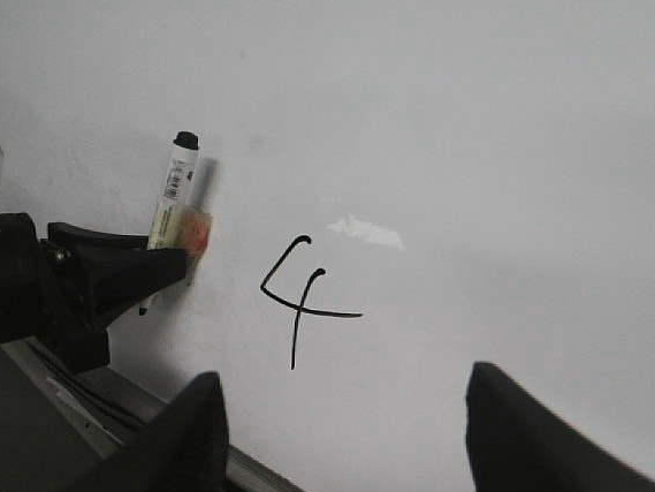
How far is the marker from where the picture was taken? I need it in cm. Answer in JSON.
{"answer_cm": 34.6}

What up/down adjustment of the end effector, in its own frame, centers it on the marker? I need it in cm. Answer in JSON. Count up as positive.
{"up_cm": 0.9}

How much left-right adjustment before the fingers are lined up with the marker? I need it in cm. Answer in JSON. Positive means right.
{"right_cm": -9.6}

